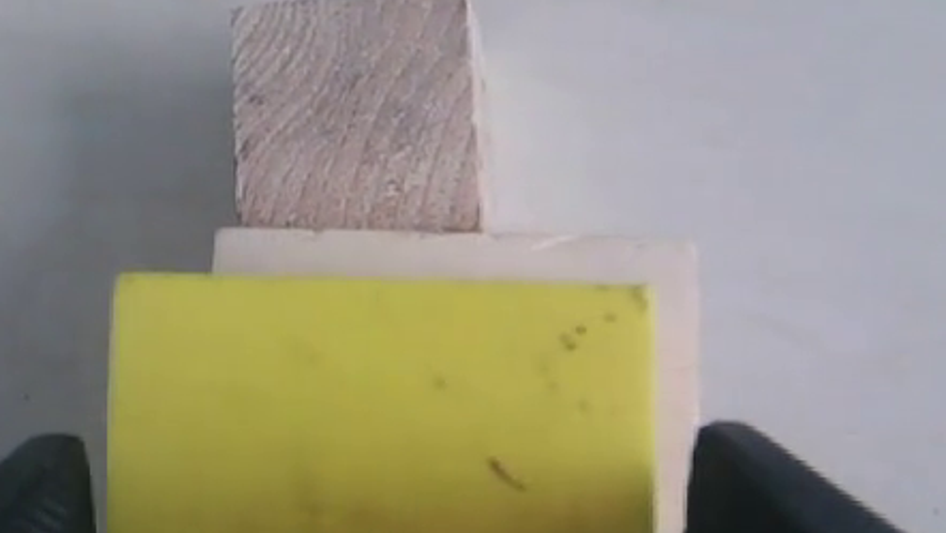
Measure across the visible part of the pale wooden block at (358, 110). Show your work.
Physical size ≈ 5.1 cm
Endpoints: (234, 115), (477, 107)
Apparent size = √((477 - 234)² + (115 - 107)²) = 243 px
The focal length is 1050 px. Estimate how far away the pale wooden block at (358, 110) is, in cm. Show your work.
Depth = focal length × physical size / apparent size = 1050 × 5.1 / 243 = 22.0 cm
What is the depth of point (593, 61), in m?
0.255
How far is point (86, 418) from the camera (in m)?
0.268
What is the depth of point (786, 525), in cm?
9.2
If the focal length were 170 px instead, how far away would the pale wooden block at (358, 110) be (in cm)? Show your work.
Depth = focal length × physical size / apparent size = 170 × 5.1 / 243 = 3.6 cm
